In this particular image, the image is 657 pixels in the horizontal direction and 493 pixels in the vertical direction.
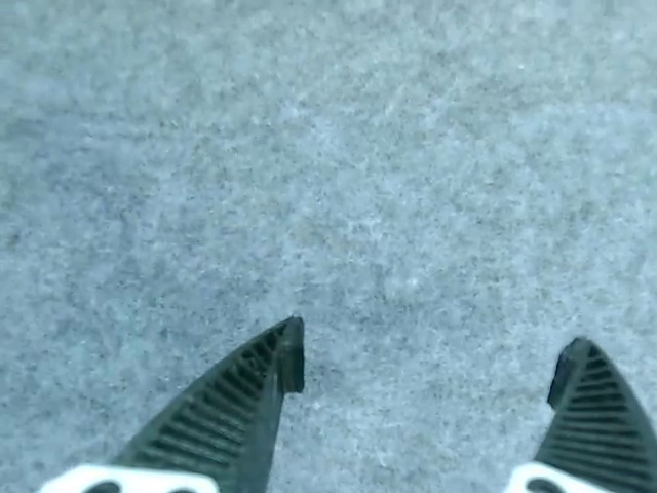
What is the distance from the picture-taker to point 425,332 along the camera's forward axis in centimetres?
15.1

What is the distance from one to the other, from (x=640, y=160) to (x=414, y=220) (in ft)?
0.26

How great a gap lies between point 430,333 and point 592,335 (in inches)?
2.03

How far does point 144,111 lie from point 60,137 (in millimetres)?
31

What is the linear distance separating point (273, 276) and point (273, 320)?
1.5cm

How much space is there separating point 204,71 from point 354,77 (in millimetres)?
54

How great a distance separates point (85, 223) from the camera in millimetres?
160

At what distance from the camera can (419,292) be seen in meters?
0.15

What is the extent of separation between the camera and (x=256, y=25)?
16.9cm

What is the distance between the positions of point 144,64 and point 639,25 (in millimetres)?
177

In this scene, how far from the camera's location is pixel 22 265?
6.27 inches

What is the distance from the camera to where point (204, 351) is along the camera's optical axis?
0.15m

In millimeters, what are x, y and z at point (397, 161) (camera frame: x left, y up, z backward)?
(-20, 29, -159)

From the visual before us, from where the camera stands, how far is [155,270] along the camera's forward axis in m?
0.16

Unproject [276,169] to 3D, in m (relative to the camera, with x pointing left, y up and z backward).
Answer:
(0.022, 0.027, -0.160)

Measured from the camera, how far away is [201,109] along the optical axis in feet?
0.54

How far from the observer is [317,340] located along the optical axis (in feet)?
0.50

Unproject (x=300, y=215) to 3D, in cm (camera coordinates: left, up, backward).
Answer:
(1.4, 1.1, -15.7)
